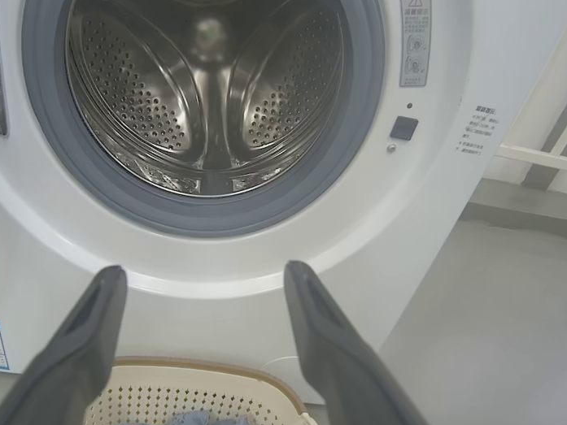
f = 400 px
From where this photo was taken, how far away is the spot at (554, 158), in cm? Estimated at 141.4 centimetres.
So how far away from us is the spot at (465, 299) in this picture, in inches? That's 39.3 inches.
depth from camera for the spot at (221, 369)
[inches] 20.2 inches, roughly.
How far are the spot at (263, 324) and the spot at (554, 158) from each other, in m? Straight line: 1.293 metres.
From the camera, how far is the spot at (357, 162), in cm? It's roughly 42.6 centimetres from the lens.
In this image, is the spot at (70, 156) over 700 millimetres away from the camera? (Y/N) N
